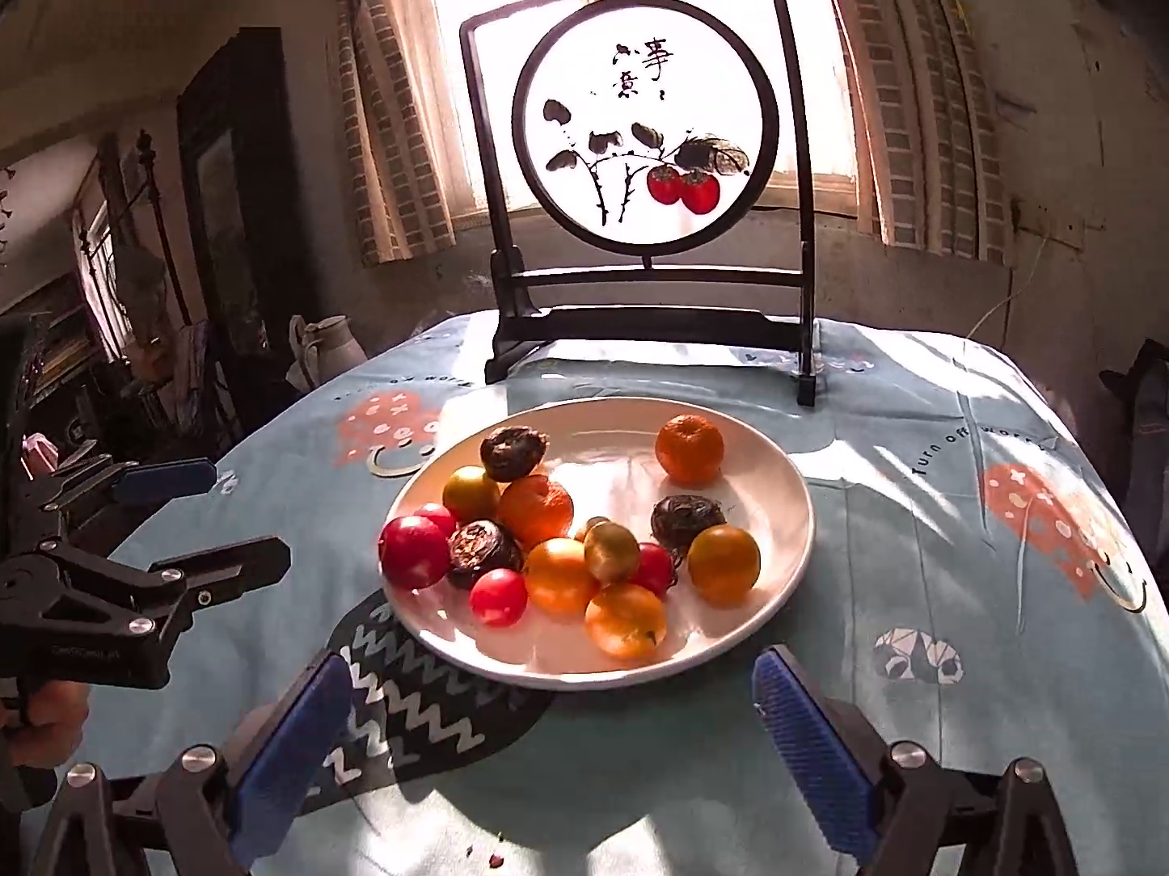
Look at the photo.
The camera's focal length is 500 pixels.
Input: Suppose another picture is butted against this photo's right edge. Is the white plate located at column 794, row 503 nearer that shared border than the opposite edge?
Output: Yes.
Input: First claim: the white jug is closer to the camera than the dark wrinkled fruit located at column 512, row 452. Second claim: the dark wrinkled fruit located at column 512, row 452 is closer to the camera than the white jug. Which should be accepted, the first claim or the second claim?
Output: The second claim.
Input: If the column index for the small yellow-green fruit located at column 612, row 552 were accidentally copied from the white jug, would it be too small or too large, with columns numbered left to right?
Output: Too small.
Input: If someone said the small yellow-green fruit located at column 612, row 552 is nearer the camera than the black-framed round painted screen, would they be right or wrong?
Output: Right.
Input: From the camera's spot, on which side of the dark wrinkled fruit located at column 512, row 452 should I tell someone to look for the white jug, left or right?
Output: Left.
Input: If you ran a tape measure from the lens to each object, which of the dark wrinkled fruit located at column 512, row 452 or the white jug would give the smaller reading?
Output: The dark wrinkled fruit.
